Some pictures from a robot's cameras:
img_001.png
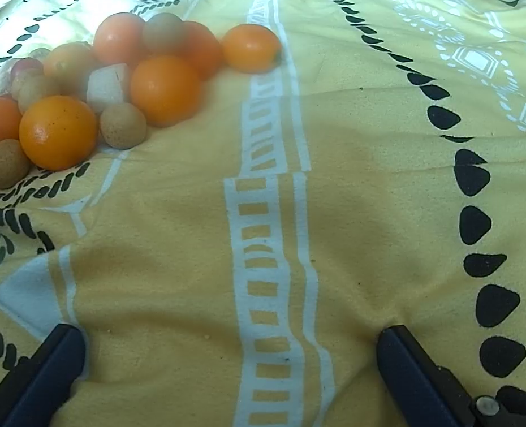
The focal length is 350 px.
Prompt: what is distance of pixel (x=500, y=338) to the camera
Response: approximately 85 mm

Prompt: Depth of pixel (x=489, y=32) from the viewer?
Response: approximately 281 mm

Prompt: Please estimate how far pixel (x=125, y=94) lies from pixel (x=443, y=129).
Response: approximately 151 mm

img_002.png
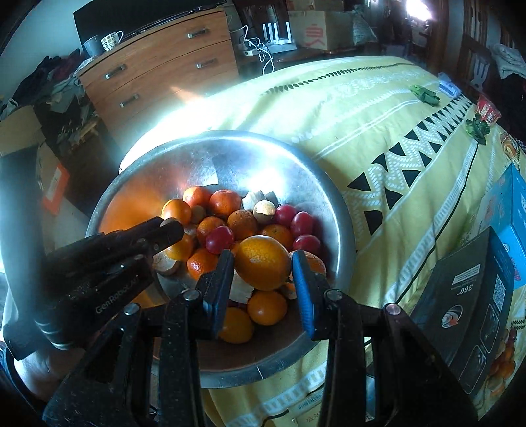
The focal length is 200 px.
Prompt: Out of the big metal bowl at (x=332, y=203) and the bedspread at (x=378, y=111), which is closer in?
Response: the big metal bowl

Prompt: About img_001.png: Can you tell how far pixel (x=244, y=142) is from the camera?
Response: approximately 138 mm

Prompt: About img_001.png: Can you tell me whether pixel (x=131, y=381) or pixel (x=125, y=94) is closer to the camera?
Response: pixel (x=131, y=381)

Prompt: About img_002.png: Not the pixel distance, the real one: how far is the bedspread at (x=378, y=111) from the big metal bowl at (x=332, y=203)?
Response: approximately 338 mm

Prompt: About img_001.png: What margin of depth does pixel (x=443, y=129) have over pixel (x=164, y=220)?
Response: approximately 33 mm

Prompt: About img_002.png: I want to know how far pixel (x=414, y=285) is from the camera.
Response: approximately 180 mm

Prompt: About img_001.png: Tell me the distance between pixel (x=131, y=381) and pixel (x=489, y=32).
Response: approximately 425 mm

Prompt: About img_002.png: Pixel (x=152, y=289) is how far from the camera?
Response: approximately 200 mm

